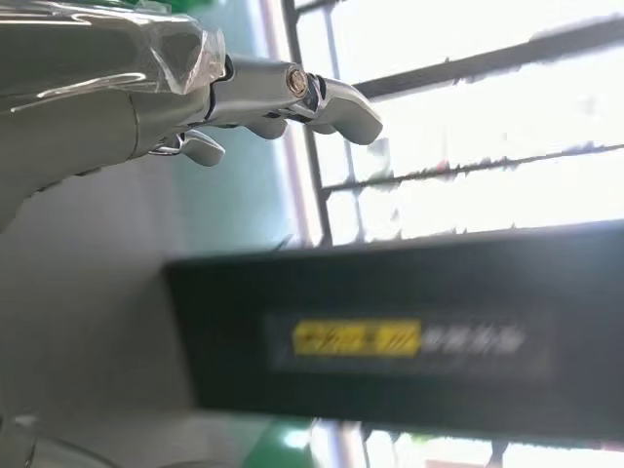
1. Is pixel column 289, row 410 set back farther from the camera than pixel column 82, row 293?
yes
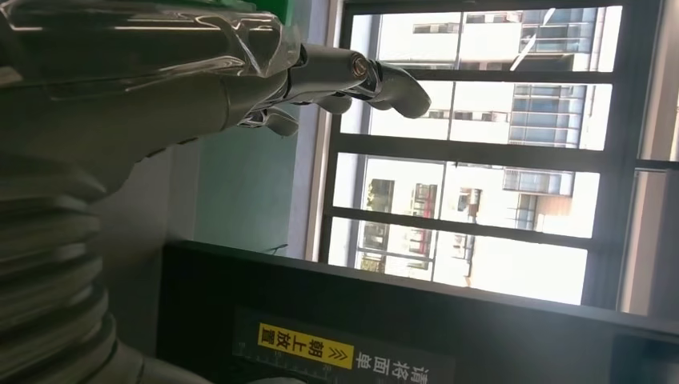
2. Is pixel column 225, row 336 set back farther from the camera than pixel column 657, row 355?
yes
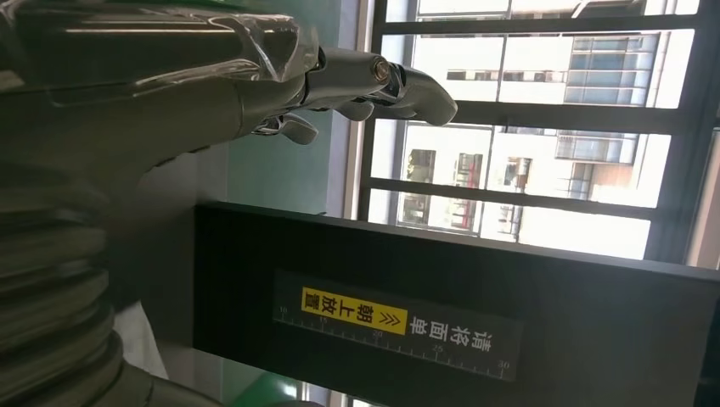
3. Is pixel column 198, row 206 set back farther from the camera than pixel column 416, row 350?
yes
